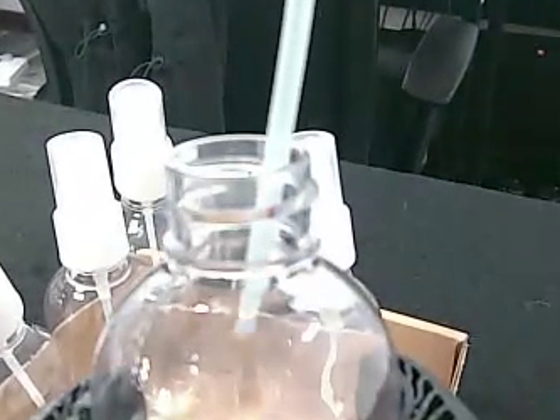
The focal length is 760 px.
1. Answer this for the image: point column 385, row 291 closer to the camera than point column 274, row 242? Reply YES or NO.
NO.
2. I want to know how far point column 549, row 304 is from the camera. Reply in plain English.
Point column 549, row 304 appears at a camera distance of 36.2 cm.
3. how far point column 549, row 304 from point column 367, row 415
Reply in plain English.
The direct distance between point column 549, row 304 and point column 367, row 415 works out to 28.1 cm.
